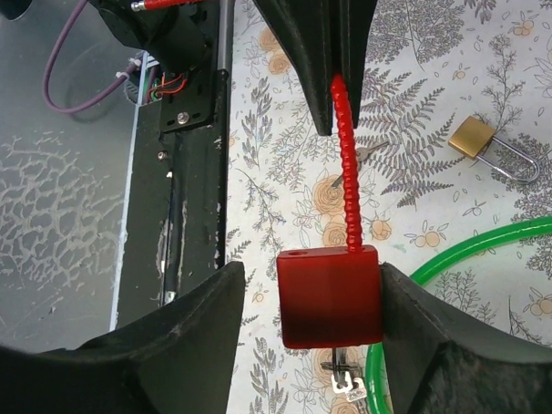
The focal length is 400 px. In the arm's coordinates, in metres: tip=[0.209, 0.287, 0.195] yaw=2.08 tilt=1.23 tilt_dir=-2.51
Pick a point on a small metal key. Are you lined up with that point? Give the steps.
Small metal key: at (357, 394)
Spot straight below the gripper: (309, 271)
Gap right in the picture ≈ -0.030 m (measured parallel to the ground, though from here the point appears right of the landing spot)
Gap up in the picture ≈ -0.056 m
Picture right, in the arm's axes = (cos(yaw), sin(yaw)) = (cos(2.08), sin(2.08)) = (-0.487, 0.873)
Picture up, in the arm's axes = (-sin(yaw), cos(yaw)) = (-0.873, -0.487)
Move = gap right · picture right + gap up · picture up = -0.030 · (-0.487, 0.873) + (-0.056) · (-0.873, -0.487) = (0.063, 0.001) m
New position = tip + move = (0.209, 0.287) + (0.063, 0.001) = (0.272, 0.288) m
Length of the move = √(0.063² + 0.001²) = 0.063 m
Lined up (within 0.02 m)? 0.063 ≥ 0.02, so no
